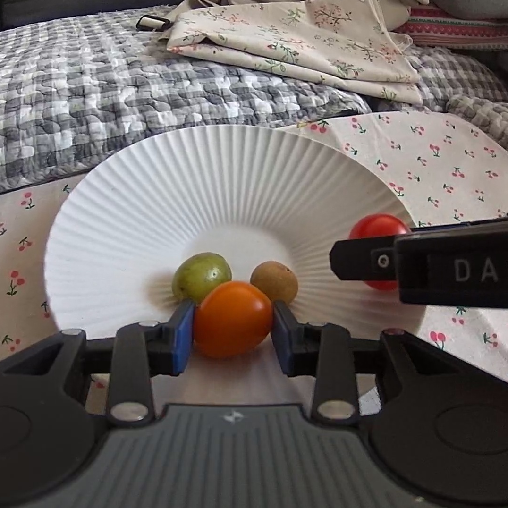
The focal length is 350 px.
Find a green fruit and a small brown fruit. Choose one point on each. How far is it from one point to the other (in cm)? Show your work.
Green fruit: at (199, 275), depth ≈ 17.6 cm
Small brown fruit: at (274, 281), depth ≈ 18.1 cm
Difference across the image ≈ 3.9 cm
Depth difference = 18.1 − 17.6 = 0.5 cm
Distance = √(difference across the image² + depth difference²) = √(3.9² + 0.5²) = 3.9 cm
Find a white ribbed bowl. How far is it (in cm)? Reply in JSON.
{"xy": [228, 173], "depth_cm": 24.8}
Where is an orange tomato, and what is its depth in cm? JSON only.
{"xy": [232, 317], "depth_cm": 13.6}
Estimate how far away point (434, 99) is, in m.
0.387
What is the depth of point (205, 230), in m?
0.230
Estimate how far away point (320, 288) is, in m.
0.197
